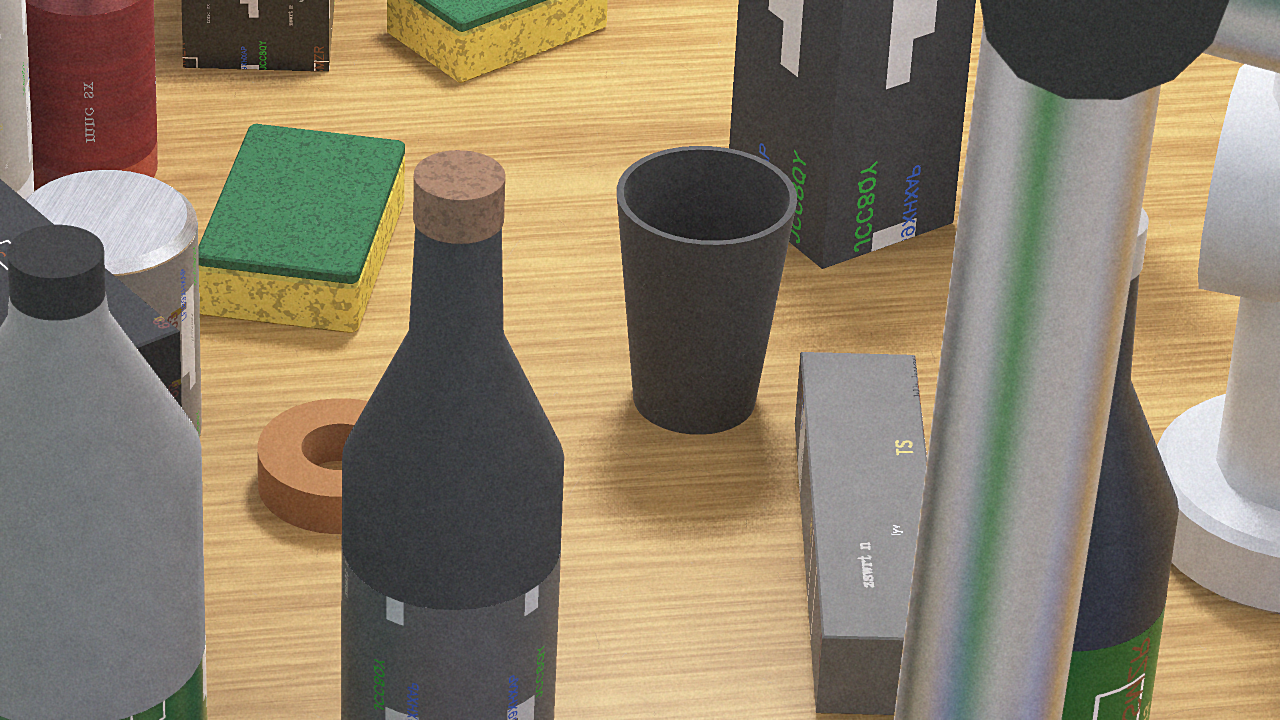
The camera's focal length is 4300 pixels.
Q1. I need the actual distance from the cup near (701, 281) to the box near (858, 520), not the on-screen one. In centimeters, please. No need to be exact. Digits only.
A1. 12

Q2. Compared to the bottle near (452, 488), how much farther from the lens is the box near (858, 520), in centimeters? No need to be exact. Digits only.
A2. 26

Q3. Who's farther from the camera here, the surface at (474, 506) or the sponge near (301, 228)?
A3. sponge near (301, 228)

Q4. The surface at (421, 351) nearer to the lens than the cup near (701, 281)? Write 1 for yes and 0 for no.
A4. 1

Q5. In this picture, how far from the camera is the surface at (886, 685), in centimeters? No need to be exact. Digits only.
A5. 165

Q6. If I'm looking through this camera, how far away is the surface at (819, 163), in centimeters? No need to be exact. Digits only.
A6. 188

